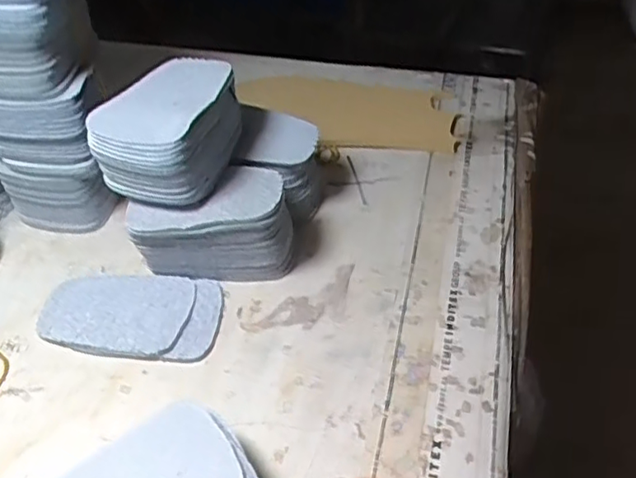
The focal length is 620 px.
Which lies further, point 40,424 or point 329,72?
point 329,72

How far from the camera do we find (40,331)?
409 mm

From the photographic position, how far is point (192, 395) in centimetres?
37.3

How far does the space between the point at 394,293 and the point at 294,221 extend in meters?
0.093

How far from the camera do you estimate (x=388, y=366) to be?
38.0cm

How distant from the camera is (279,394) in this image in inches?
14.56

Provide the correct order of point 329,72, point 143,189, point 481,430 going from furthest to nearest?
point 329,72 → point 143,189 → point 481,430

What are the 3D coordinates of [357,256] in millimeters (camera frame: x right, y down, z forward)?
(29, 13, 446)

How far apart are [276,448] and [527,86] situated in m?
0.429

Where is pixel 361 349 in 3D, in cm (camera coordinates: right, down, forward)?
(2.7, 6.9, 39.3)

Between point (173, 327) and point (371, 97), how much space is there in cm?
33.3

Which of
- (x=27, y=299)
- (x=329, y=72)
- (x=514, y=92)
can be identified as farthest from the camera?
(x=329, y=72)

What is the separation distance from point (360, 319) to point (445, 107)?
0.269 metres

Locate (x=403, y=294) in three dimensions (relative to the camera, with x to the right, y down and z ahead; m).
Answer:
(0.057, 0.037, 0.419)

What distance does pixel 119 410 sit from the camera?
0.367 meters

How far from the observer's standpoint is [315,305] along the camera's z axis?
0.421 meters

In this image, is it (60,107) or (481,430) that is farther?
(60,107)

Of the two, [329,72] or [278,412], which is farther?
[329,72]

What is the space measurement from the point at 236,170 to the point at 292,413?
169mm

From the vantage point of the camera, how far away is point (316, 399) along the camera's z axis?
367 mm

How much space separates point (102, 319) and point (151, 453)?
13.3cm

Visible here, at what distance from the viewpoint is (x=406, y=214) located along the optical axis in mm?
470

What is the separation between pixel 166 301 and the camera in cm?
41.7
